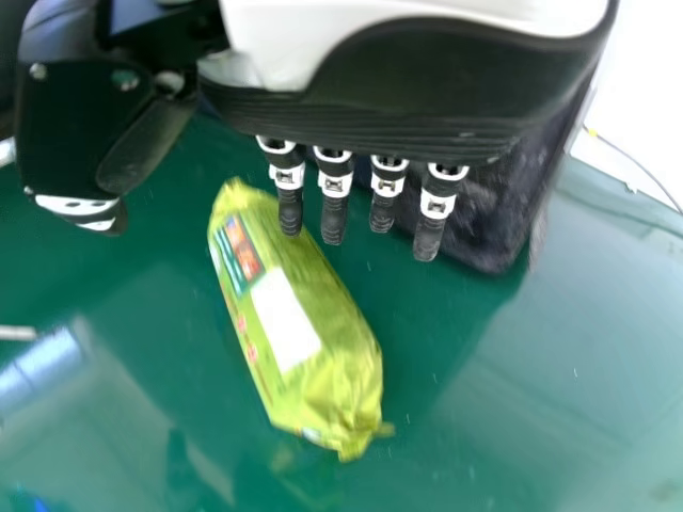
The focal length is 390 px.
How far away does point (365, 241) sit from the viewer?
27.0 centimetres

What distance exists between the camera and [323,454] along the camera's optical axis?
6.57 inches

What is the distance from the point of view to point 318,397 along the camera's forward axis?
142 millimetres

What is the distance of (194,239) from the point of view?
0.256m

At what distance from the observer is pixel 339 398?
143mm

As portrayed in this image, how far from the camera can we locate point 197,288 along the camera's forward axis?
0.229m

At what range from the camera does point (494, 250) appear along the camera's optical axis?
0.238m

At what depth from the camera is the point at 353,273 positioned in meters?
0.249

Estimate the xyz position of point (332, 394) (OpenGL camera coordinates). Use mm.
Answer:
(-10, -63, -142)

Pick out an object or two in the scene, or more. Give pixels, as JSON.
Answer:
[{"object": "yellow-green packet", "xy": [300, 332]}]
